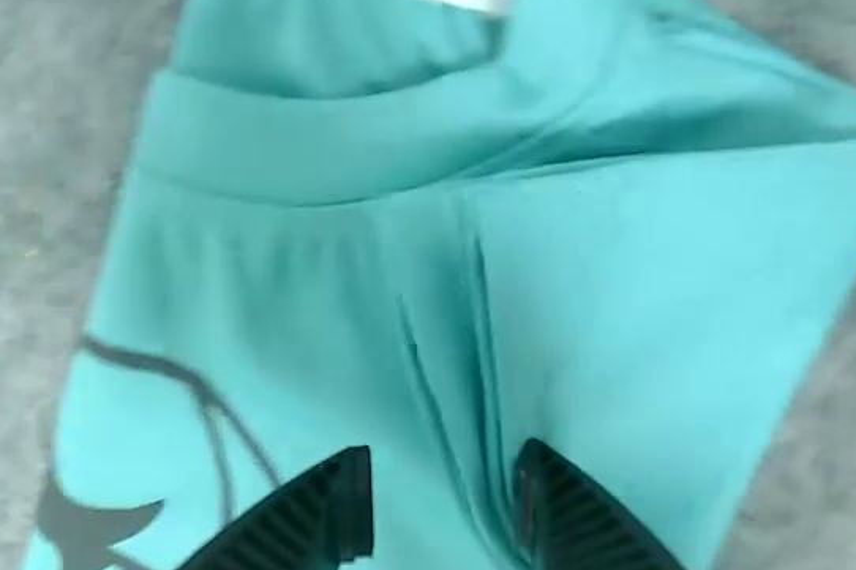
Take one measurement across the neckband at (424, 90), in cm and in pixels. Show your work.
Real size ≈ 9.7 cm
Edges: (144, 170), (615, 36)
Size in pixels = √((615 − 144)² + (170 − 36)²) = 490 px
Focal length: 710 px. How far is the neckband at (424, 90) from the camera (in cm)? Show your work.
Distance from the camera = focal length × real size ÷ size in pixels = 710 × 9.7 ÷ 490 = 14.1 cm
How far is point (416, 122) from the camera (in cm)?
13.1
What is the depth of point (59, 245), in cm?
16.3
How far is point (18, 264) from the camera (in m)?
0.165
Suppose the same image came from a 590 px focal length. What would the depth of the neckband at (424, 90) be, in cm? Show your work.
Distance from the camera = focal length × real size ÷ size in pixels = 590 × 9.7 ÷ 490 = 11.7 cm
